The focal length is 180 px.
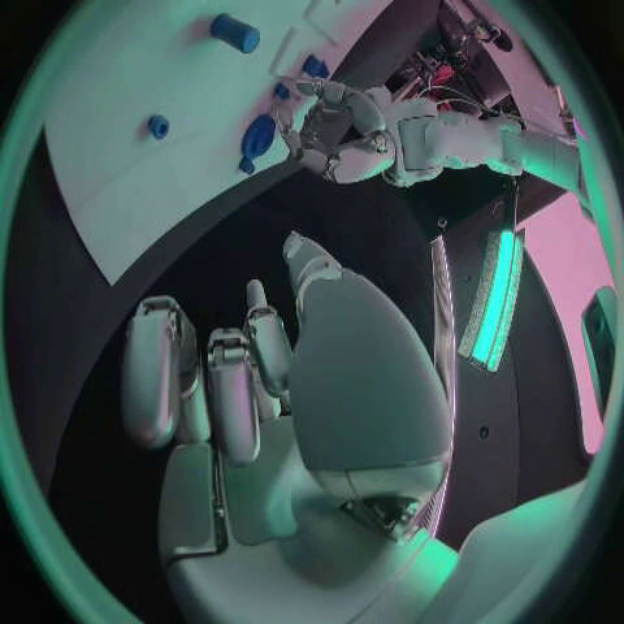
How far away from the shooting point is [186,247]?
263mm

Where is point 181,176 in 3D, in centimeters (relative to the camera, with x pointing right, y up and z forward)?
(-14.1, 12.1, 14.1)

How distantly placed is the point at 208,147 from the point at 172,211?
77 millimetres

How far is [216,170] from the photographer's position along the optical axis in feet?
0.625

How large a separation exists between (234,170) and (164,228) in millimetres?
127

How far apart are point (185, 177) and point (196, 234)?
141 mm

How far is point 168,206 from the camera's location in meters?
0.152

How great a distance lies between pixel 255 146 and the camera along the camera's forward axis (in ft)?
0.671

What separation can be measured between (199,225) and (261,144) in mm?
158

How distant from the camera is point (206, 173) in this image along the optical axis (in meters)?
0.176

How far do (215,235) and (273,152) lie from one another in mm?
180

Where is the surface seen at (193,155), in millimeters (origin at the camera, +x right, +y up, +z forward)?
(-124, 136, 135)

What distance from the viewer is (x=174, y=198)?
0.154m

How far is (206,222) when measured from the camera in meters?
0.280

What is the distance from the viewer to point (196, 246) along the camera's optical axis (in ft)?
0.923

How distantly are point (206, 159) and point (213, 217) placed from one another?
15.0cm

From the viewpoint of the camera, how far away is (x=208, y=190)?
20.5 centimetres

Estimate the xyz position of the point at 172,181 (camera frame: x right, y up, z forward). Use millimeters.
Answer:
(-146, 113, 134)
